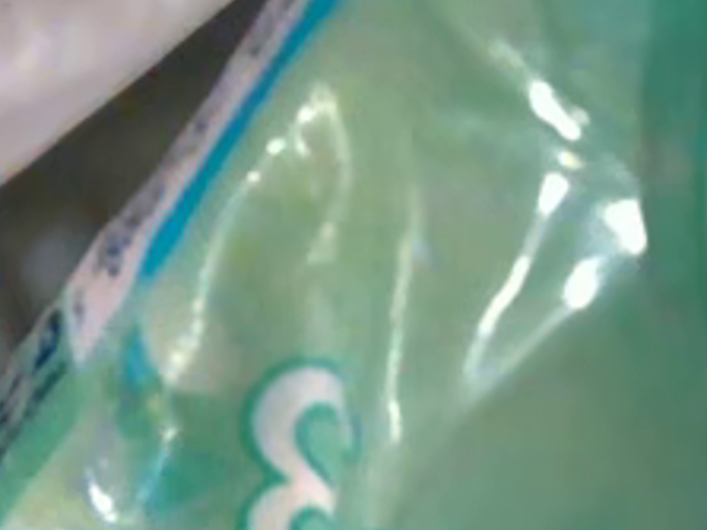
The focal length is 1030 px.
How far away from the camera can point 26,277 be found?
22.3 cm

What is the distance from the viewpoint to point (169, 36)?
18.8cm

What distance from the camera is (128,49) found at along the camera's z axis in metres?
0.184

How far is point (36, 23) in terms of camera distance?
0.577ft

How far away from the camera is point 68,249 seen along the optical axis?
22.1 centimetres

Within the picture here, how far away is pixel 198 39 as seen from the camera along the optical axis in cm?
20.7

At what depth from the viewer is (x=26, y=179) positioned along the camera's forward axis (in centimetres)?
21.8
